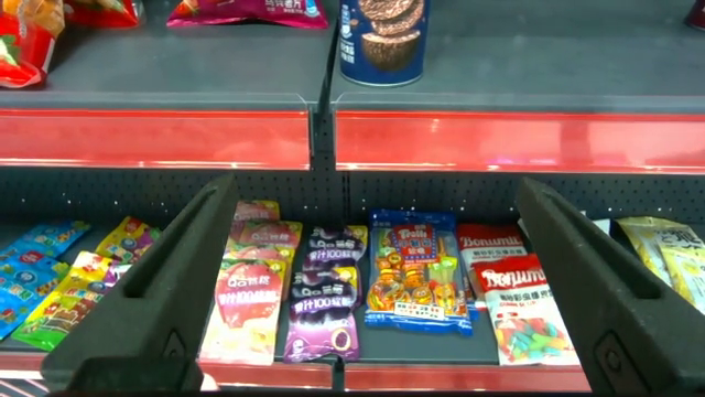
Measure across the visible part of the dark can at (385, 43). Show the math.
True size ≈ 6.0 cm
Edges: (339, 43), (424, 43)
Size in the image = 424 - 339 = 85 px
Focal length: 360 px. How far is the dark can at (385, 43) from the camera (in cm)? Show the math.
Distance from the camera = focal length × true size / size in the image = 360 × 6.0 / 85 = 25.4 cm
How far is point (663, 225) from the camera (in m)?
0.707
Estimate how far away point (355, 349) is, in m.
0.528
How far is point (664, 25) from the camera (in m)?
0.376
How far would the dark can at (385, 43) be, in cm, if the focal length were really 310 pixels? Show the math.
Distance from the camera = focal length × true size / size in the image = 310 × 6.0 / 85 = 21.9 cm
